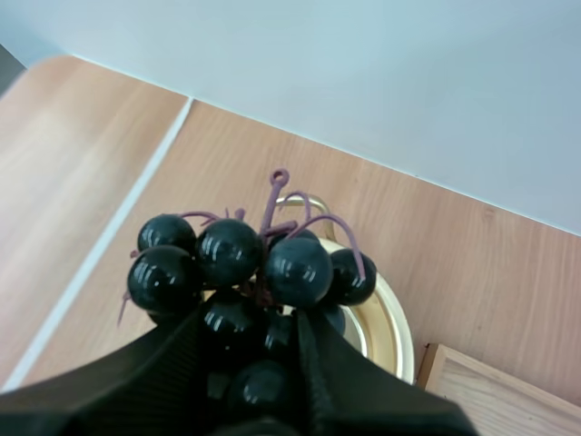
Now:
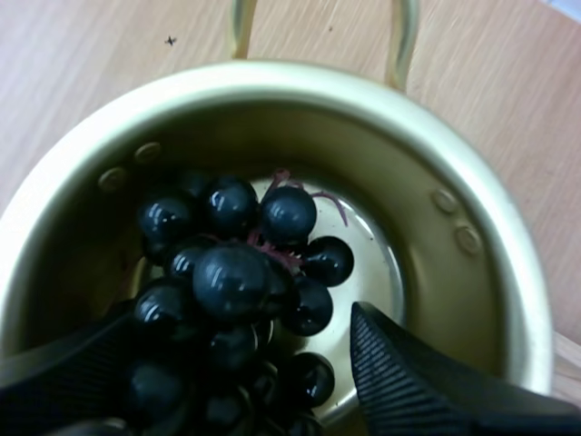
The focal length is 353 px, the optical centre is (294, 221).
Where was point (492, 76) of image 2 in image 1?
[394, 216]
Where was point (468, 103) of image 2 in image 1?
[383, 231]
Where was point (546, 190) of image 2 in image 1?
[435, 272]
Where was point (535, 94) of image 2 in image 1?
[418, 222]
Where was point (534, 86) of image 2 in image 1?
[417, 218]
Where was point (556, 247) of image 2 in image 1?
[447, 303]
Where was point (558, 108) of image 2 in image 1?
[432, 228]
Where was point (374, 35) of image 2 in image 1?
[329, 203]
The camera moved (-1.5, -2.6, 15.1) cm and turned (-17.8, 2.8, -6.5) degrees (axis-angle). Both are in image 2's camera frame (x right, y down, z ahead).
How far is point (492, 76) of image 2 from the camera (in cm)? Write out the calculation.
Same point in image 1: (394, 216)
Lens distortion: small
Corrected for the turn = (394, 216) rotated by (17.8, -2.8, 6.5) degrees = (386, 114)
Shift in x = 386 - 492 = -106 px
Pixels from centre = 386 - 294 = 92 px
Depth = (focal length * move right - pixels from centre * move ahead) / shift = (353 * (-1.5) - 92 * 15.1) / (-106) = (-529.5 - 1389.2) / (-106) = -1918.7 / (-106) = 18.1 cm
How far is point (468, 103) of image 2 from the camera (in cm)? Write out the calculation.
Same point in image 1: (383, 231)
Lens distortion: small
Corrected for the turn = (383, 231) rotated by (17.8, -2.8, 6.5) degrees = (372, 129)
Shift in x = 372 - 468 = -96 px
Pixels from centre = 372 - 294 = 78 px
Depth = (focal length * move right - pixels from centre * move ahead) / shift = (353 * (-1.5) - 78 * 15.1) / (-96) = (-529.5 - 1177.8) / (-96) = -1707.3 / (-96) = 17.8 cm
